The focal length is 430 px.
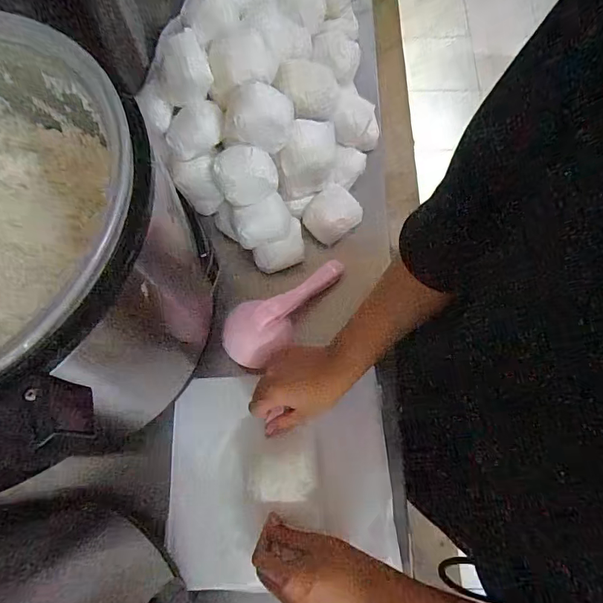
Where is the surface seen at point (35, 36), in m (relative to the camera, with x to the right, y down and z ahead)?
(-0.227, -0.226, 0.359)

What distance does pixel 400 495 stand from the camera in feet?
1.72

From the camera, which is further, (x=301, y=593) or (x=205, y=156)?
(x=205, y=156)

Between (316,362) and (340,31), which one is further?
(340,31)

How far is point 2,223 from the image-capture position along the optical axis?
1.330 feet

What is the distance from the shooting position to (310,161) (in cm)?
60.1

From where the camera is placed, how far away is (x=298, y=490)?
50.2 centimetres

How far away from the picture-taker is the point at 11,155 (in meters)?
0.44

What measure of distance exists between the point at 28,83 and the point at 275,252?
1.110ft

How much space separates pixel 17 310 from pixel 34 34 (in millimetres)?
248

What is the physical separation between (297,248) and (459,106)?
159.6 centimetres

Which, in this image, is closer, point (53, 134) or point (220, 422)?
point (53, 134)

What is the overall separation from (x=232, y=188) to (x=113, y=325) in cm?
23.2

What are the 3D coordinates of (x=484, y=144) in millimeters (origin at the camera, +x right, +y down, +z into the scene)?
(144, -124, 346)

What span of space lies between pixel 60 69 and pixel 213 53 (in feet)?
0.78

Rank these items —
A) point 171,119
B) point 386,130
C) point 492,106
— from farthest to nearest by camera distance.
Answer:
point 386,130
point 171,119
point 492,106

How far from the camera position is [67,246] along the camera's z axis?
16.68 inches

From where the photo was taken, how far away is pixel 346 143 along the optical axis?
25.15 inches

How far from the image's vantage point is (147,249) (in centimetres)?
49.1

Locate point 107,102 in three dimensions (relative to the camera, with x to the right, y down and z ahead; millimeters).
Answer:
(-154, -158, 334)

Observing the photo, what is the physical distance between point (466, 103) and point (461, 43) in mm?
223

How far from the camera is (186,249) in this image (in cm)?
51.6

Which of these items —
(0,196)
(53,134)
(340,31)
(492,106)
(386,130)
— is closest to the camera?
(492,106)
